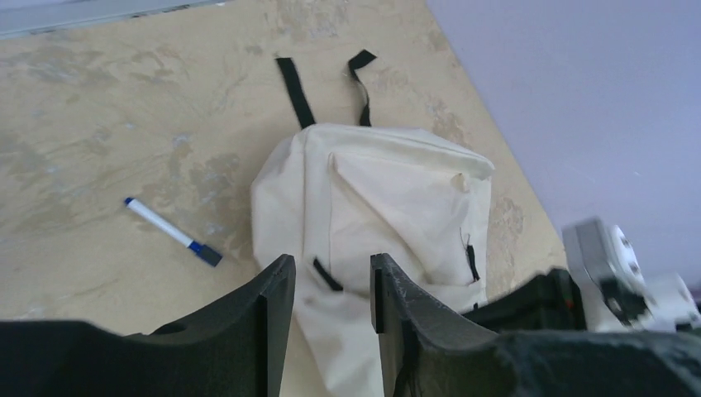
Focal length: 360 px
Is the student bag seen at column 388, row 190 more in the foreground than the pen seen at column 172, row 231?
no

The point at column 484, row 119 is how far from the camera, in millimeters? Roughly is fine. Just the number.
698

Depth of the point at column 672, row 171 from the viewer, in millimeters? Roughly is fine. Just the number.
561

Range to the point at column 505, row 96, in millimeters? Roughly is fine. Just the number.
678

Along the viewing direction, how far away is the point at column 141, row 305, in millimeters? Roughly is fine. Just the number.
324

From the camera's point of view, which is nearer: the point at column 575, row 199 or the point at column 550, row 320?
point at column 550, row 320

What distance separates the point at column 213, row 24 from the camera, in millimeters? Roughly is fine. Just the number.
434

